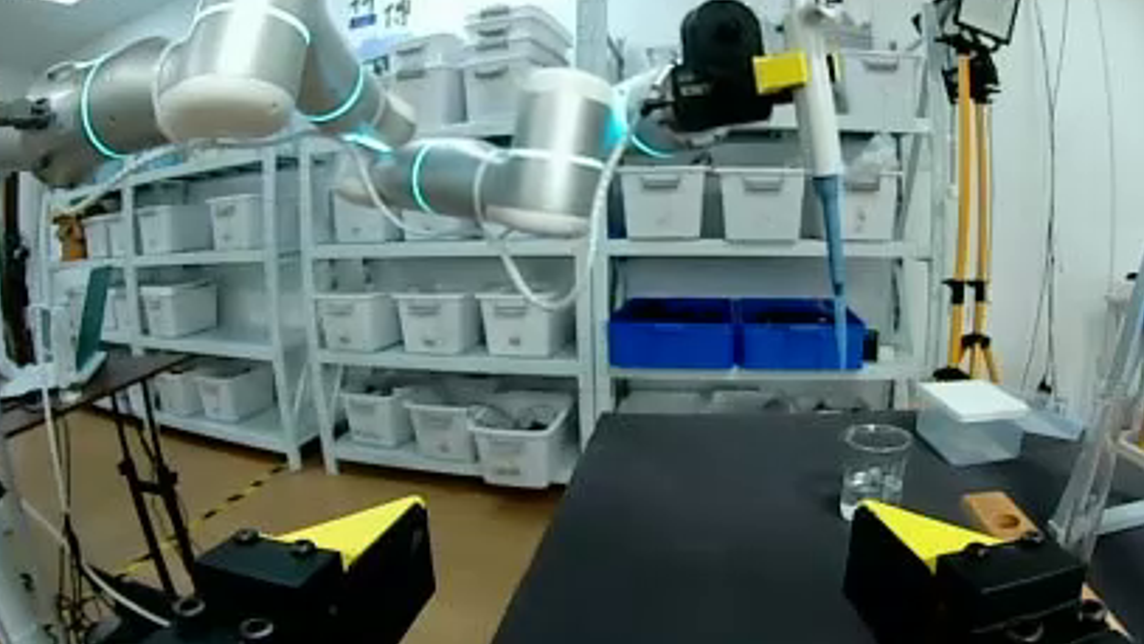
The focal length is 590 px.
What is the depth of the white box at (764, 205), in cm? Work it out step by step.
Physical span ≈ 24.1 cm
Edge pixels: (723, 205), (799, 205)
Span in pixels = 799 − 723 = 76 px
Distance from the camera = focal length × physical span ÷ span in pixels = 590 × 24.1 ÷ 76 = 187.1 cm
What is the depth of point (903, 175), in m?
2.170
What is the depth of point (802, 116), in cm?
39.5
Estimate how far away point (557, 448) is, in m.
2.034
